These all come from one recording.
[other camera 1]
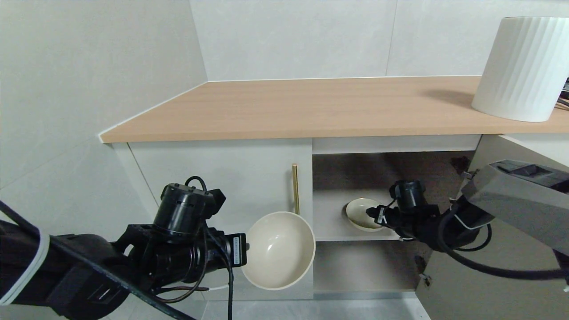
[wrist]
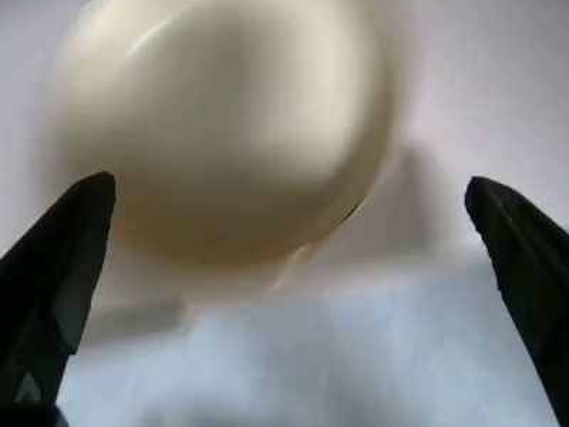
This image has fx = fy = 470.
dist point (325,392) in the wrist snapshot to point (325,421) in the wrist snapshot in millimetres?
35
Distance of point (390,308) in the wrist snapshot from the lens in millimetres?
568
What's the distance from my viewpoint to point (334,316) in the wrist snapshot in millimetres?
583
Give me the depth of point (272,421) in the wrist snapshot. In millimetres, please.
588
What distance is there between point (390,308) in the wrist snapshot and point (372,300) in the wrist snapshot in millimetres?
23
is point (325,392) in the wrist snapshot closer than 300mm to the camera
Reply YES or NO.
NO
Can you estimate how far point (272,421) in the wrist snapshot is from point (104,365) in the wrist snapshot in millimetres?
253
